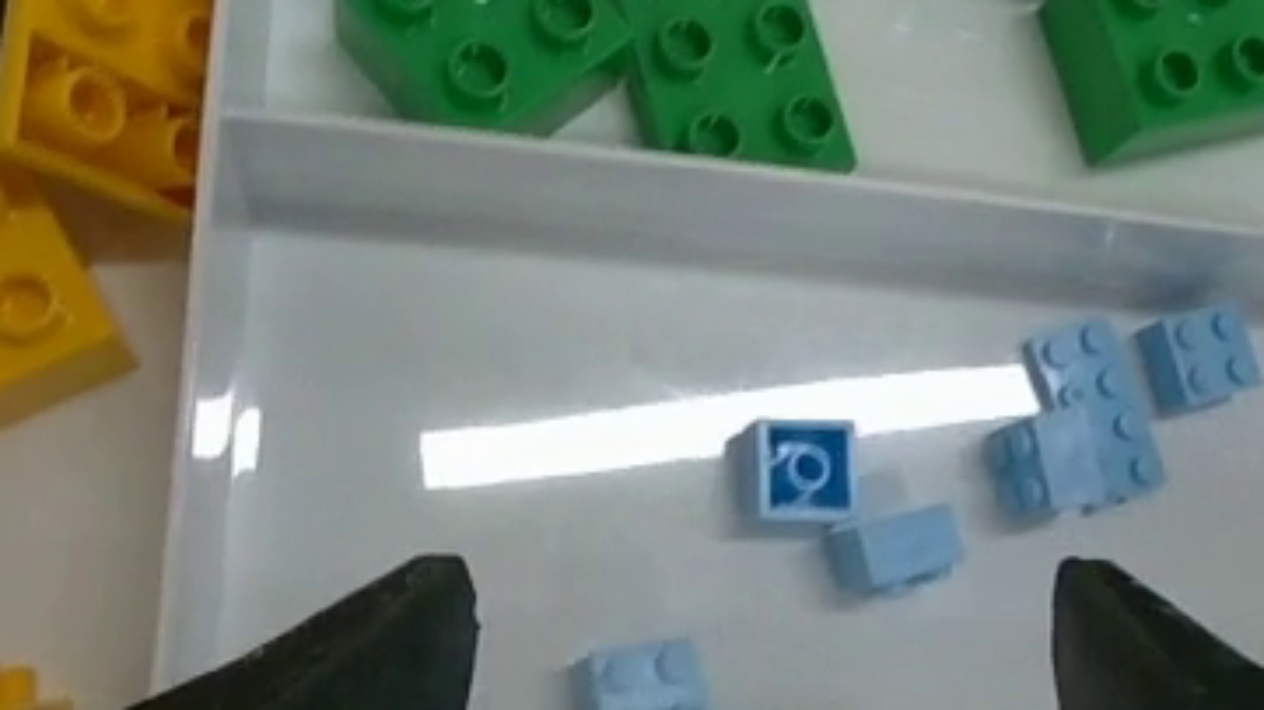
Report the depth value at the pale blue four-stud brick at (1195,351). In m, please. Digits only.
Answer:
0.237
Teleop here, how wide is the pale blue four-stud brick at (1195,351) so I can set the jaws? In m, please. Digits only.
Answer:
0.019
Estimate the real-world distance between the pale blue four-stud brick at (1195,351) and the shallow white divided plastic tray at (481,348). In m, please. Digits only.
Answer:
0.120
